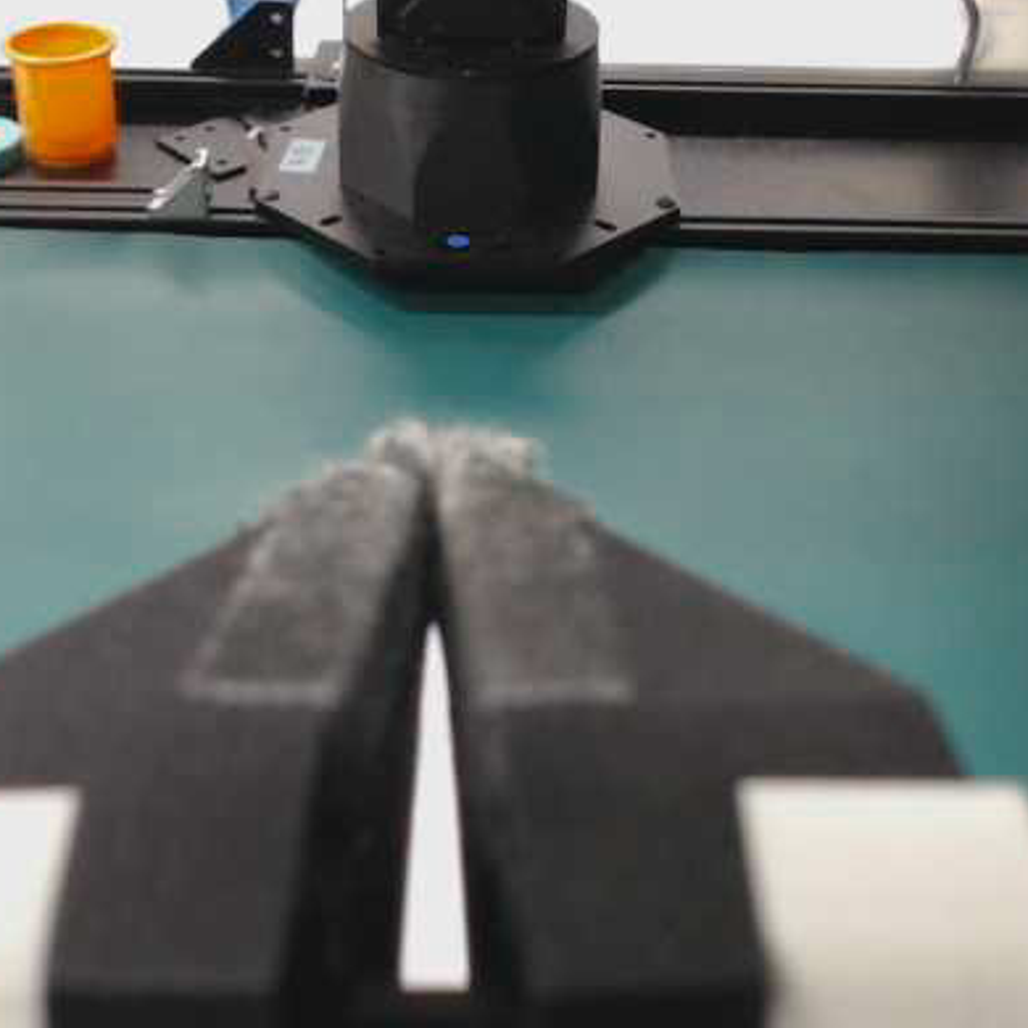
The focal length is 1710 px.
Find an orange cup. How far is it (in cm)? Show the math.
Location: (61, 59)
Edges: (16, 96), (113, 93)
Apparent size = √((113 - 16)² + (96 - 93)²) = 97 px
Real size ≈ 5.0 cm
Distance from the camera = focal length × real size / apparent size = 1710 × 5.0 / 97 = 88.1 cm
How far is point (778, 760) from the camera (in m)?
0.084
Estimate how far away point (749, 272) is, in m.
0.808
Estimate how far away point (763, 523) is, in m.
0.636
